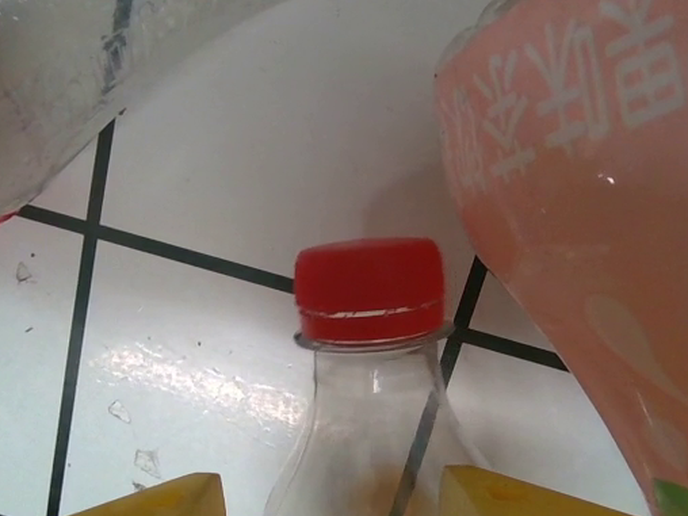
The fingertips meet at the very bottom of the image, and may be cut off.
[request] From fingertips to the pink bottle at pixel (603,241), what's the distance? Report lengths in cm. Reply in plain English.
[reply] Right now, the pink bottle at pixel (603,241) is 6.0 cm from the gripper tips.
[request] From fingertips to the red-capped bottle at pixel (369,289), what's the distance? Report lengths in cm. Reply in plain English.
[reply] Right now, the red-capped bottle at pixel (369,289) is 3.8 cm from the gripper tips.
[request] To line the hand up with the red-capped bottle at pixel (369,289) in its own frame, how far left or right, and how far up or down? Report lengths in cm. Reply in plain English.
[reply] The alignment correction needed for the red-capped bottle at pixel (369,289) in gripper coordinates is 0.7 cm to the right and 3.1 cm up.
